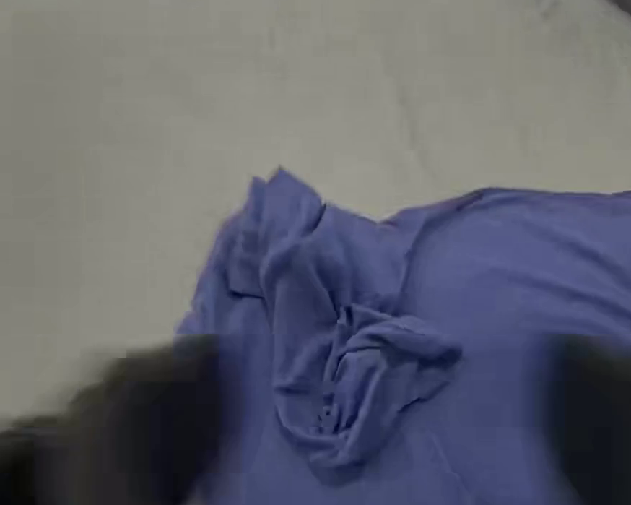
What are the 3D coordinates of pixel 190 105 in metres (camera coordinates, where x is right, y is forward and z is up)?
(-0.150, 0.445, 0.163)

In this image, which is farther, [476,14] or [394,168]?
[476,14]

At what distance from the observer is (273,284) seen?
0.320 meters

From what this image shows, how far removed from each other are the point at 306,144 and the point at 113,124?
0.726 ft

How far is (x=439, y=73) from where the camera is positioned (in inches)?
21.02

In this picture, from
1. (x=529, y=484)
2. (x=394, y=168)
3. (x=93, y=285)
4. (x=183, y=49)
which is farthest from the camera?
(x=183, y=49)

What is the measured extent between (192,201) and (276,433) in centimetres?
21.5

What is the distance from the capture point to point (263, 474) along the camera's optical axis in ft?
0.860

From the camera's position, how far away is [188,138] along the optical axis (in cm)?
41.6

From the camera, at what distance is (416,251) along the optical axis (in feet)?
1.179

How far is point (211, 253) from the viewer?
347mm

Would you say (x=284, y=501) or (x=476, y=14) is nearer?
(x=284, y=501)

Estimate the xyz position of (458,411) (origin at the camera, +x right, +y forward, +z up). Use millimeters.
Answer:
(100, 286, -123)

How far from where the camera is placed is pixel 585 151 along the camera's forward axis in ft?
1.536

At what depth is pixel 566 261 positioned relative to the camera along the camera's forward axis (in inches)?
14.23

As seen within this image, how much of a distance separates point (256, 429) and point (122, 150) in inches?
11.81

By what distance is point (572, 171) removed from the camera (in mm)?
443

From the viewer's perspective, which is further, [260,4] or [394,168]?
[260,4]

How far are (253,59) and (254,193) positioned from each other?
0.244 meters

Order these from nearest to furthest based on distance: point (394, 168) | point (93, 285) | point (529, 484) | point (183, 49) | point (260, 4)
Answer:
point (529, 484) → point (93, 285) → point (394, 168) → point (183, 49) → point (260, 4)

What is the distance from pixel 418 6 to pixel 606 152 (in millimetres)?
446

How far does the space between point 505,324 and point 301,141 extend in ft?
0.898

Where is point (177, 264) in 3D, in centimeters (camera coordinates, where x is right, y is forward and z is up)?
(-11.6, 34.1, -1.3)
